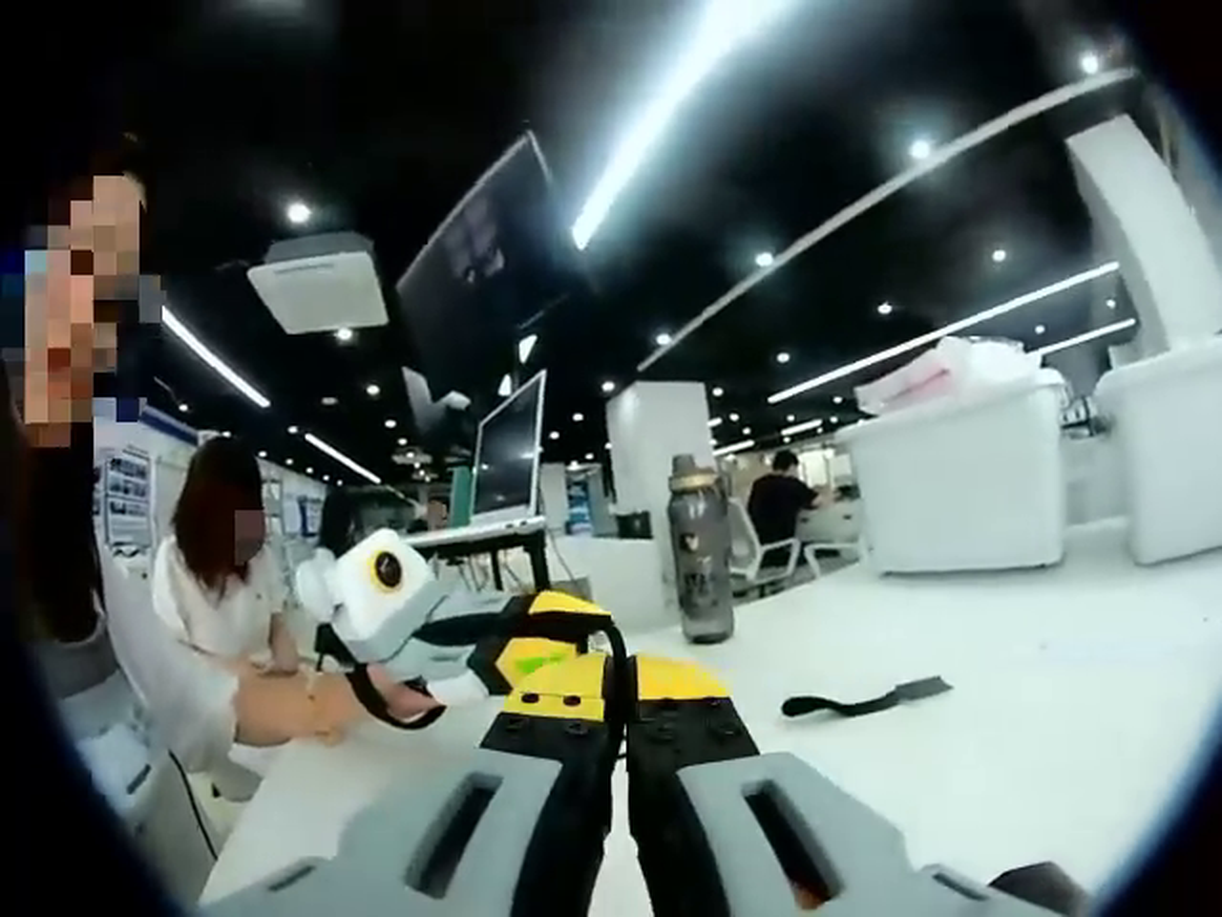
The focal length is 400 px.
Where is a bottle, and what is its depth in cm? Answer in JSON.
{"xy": [701, 549], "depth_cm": 47.1}
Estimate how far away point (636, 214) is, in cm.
250.8
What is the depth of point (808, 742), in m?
0.206
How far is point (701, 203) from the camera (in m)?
2.403
